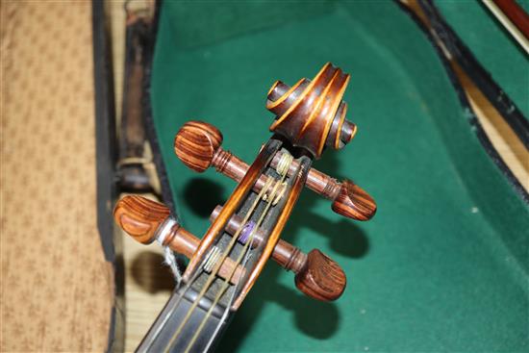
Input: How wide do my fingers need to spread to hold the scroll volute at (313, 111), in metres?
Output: 0.042 metres
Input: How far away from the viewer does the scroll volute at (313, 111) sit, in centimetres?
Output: 39.2 centimetres
